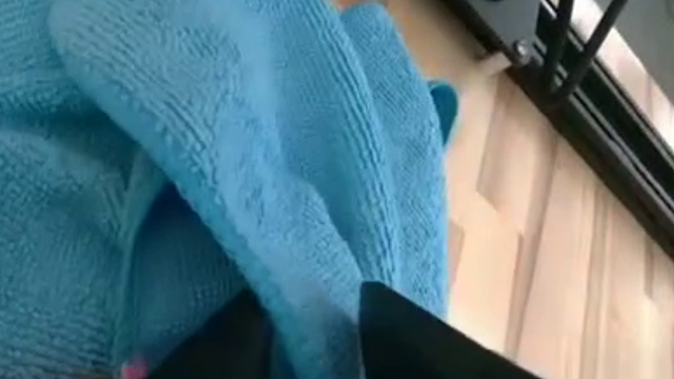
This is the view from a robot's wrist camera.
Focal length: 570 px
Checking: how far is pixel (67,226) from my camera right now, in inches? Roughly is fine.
Roughly 4 inches from the viewpoint.
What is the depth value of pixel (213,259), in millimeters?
109 millimeters from the camera.
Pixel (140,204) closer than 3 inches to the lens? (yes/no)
no
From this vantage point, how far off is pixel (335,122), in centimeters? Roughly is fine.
Somewhere near 14 centimeters.
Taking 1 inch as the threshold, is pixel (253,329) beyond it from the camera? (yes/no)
yes
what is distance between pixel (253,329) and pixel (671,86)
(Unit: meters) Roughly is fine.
They're about 3.95 meters apart.
